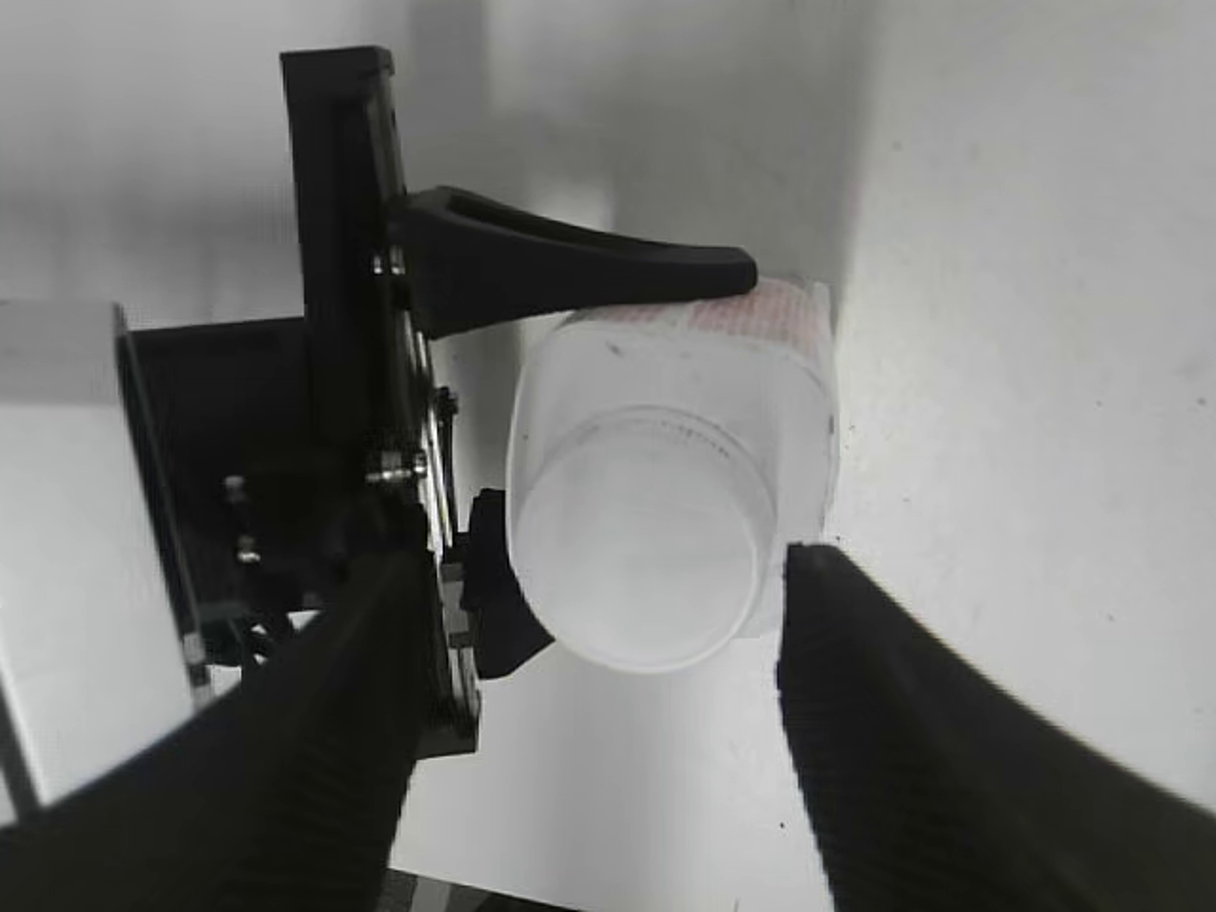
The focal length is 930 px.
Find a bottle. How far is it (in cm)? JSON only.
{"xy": [673, 447], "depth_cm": 13.1}
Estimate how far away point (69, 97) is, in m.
0.270
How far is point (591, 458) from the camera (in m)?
0.132
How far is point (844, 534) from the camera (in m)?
0.261
